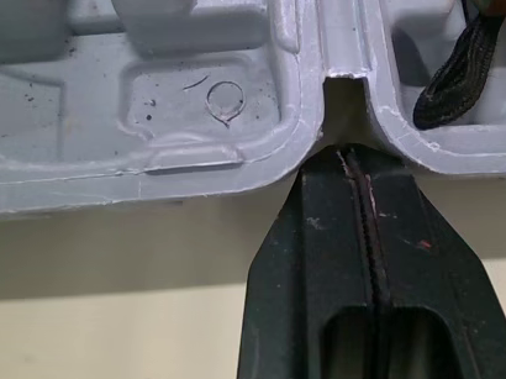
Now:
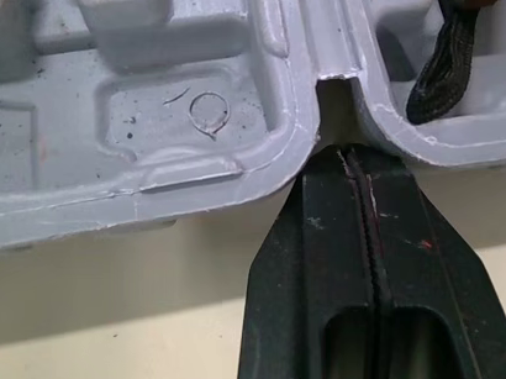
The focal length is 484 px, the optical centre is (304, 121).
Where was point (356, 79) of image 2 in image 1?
moved
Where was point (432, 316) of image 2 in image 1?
on the gripper
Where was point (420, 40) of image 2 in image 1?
moved
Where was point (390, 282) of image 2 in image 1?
on the gripper
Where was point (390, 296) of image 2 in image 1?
on the gripper
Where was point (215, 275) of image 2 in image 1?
out of view
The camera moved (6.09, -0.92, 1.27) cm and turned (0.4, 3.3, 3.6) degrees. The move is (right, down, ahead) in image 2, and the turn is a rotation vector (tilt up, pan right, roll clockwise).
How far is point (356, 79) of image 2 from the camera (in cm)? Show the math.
In image 1: it moved, so can't triangulate
Depth by eye ~ 8.3 cm
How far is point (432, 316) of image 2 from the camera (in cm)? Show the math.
In image 1: it moves with the camera, so can't triangulate
Depth by eye ~ 5.7 cm
